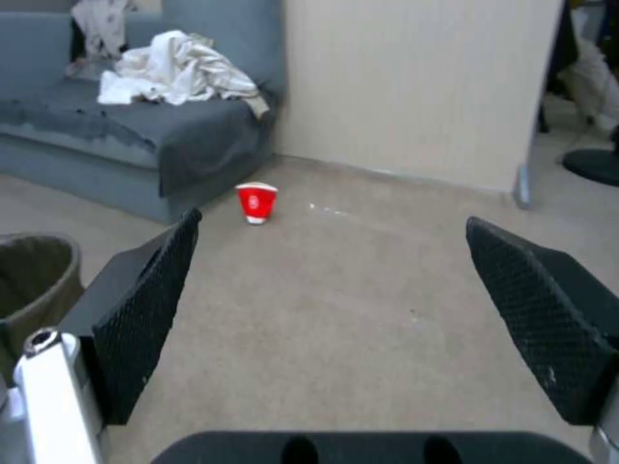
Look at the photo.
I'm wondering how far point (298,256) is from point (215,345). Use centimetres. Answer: Around 35.8 centimetres.
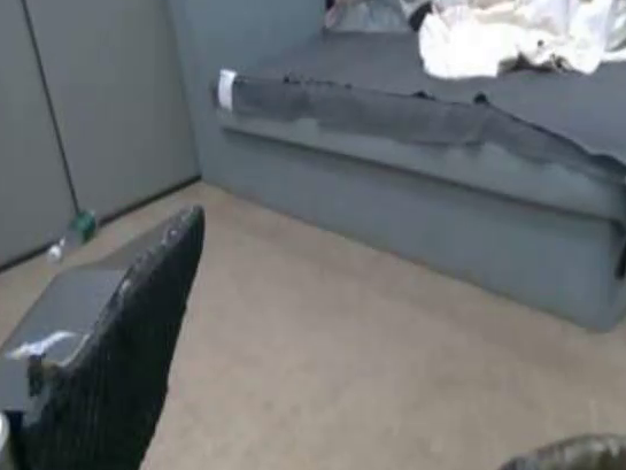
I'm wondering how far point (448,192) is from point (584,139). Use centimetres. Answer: Around 30.5 centimetres.
